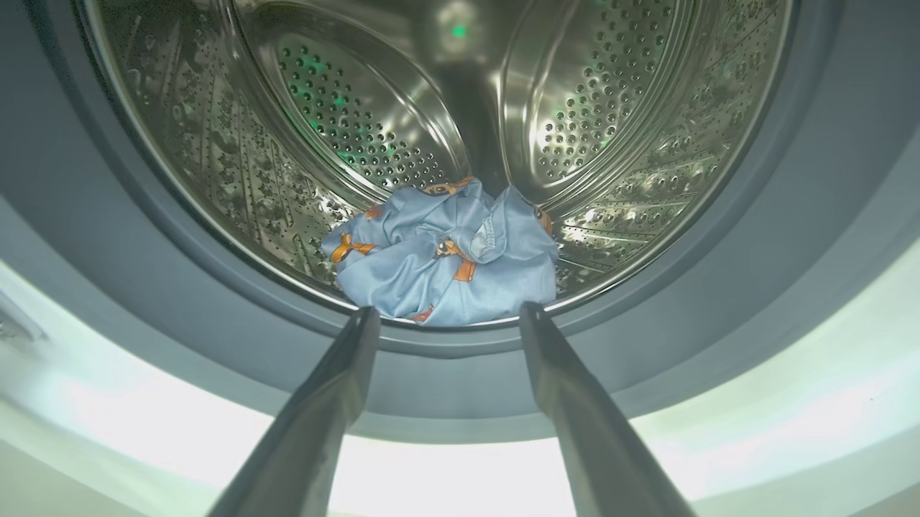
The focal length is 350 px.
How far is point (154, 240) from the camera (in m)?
0.160
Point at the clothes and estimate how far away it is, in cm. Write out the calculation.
Pixel: (445, 266)
Endpoints: (336, 270), (552, 238)
Size in pixels = √((552 − 336)² + (270 − 238)²) = 218 px
Actual size ≈ 15.4 cm
Depth = focal length × actual size / size in pixels = 350 × 15.4 / 218 = 24.7 cm
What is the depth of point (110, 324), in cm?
13.7
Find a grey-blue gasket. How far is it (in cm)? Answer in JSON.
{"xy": [826, 216], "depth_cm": 10.3}
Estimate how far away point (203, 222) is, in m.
0.189
